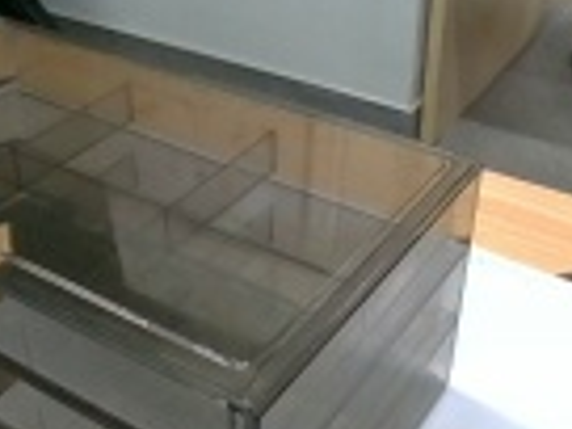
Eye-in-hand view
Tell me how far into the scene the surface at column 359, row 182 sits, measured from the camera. Around 31.7 cm.
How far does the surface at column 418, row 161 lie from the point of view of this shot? Somewhere near 30.2 cm.
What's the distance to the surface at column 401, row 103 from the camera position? 163.4 cm or so.
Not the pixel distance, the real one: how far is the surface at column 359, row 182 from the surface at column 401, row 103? About 134.3 cm apart.
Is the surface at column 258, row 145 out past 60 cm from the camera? nope
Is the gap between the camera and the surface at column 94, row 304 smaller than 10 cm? nope
